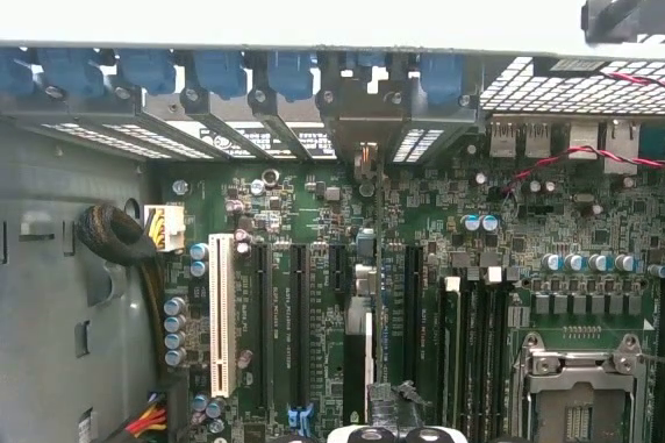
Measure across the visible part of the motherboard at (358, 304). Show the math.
Actual size ≈ 26.9 cm
Edge pixels: (171, 299), (659, 312)
Size in pixels = √((659 - 171)² + (312 - 299)²) = 488 px
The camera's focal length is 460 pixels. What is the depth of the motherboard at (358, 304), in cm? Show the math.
Distance from the camera = focal length · actual size / size in pixels = 460 · 26.9 / 488 = 25.4 cm
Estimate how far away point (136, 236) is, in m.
0.206
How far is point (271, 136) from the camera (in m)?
0.184
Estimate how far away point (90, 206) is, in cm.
19.4
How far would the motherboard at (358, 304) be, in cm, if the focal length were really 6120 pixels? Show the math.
Distance from the camera = focal length · actual size / size in pixels = 6120 · 26.9 / 488 = 337.4 cm
